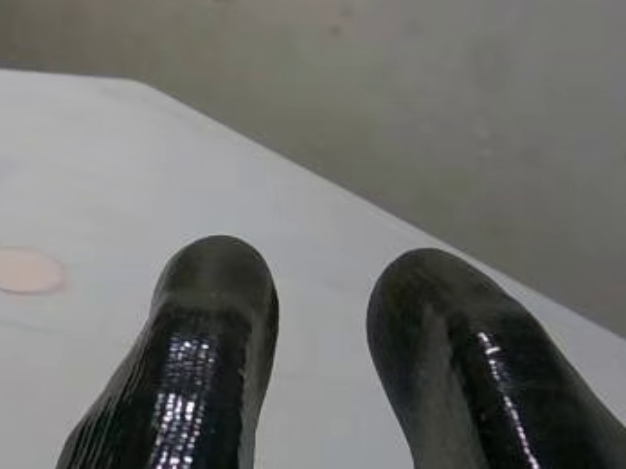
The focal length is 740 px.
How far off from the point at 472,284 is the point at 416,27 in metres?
0.791

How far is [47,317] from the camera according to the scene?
35.9 centimetres

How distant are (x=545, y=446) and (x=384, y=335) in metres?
0.036

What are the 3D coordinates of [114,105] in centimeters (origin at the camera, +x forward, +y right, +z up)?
(76.8, -21.2, 13.7)

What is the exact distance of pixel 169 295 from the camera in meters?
0.079

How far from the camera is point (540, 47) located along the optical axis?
793 mm

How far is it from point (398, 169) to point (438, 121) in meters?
0.072

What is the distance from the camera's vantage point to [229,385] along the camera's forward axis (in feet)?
0.217

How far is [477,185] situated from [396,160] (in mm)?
98

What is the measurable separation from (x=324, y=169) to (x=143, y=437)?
85.5 cm

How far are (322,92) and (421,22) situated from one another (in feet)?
0.481

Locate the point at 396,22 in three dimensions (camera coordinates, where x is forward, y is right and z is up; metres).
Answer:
(0.843, 0.096, 0.244)

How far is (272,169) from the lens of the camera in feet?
2.448

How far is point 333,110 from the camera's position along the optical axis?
35.22 inches

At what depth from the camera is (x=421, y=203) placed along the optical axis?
33.48 inches

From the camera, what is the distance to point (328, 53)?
35.10 inches

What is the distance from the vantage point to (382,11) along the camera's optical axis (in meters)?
0.850

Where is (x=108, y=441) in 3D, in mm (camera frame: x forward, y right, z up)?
(61, -17, -17)
